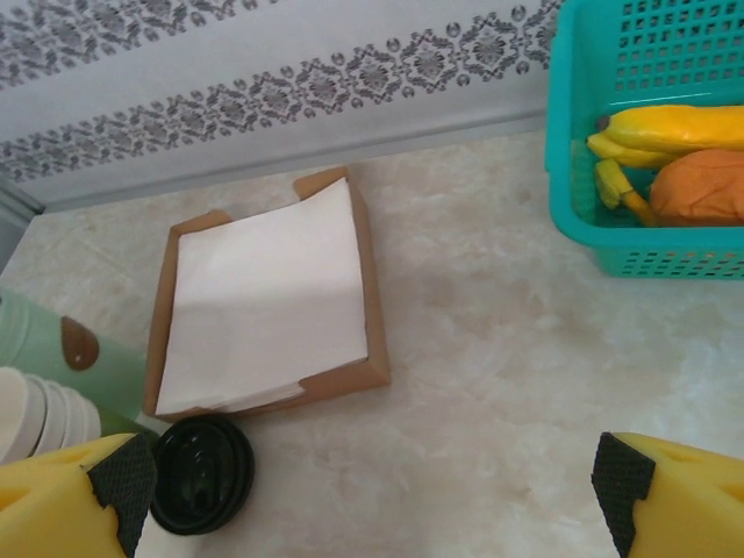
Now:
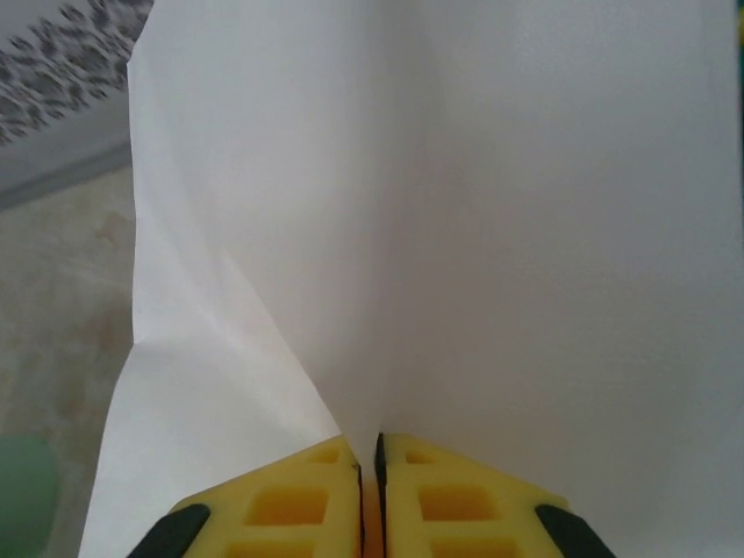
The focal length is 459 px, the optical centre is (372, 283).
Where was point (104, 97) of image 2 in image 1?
[228, 134]
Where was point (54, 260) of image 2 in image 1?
[158, 237]
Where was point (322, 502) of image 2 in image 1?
on the gripper
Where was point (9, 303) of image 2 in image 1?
[113, 264]
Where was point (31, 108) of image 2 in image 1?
[175, 134]
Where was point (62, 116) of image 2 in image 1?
[191, 143]
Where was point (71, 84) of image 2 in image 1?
[212, 123]
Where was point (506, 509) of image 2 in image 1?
on the gripper
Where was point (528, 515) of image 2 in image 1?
on the gripper
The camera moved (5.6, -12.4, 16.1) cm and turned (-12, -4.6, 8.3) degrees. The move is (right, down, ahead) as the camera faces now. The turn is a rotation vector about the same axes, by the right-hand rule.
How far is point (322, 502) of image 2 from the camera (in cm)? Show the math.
In image 1: it moves with the camera, so can't triangulate
Estimated depth: about 6.8 cm
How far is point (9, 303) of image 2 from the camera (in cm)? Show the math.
In image 1: (113, 264)
Lens distortion: small
Without the rotation = (113, 264) rotated by (12, 4.6, -8.3) degrees = (148, 203)
Shift in x = 148 - 9 = 139 px
Pixels from centre = 148 - 372 = -224 px
Depth = (focal length * move right - pixels from centre * move ahead) / shift = (459 * 5.6 - (-224) * 16.1) / 139 = (2570.4 - (-3606.4)) / 139 = 6176.8 / 139 = 44.4 cm
